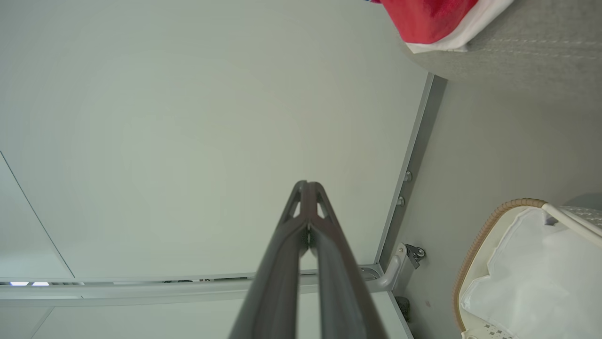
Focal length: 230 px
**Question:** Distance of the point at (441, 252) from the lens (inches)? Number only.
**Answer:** 26.8

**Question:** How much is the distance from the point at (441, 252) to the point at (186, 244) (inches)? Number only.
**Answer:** 32.4

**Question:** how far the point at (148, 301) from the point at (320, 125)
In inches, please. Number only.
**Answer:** 31.8

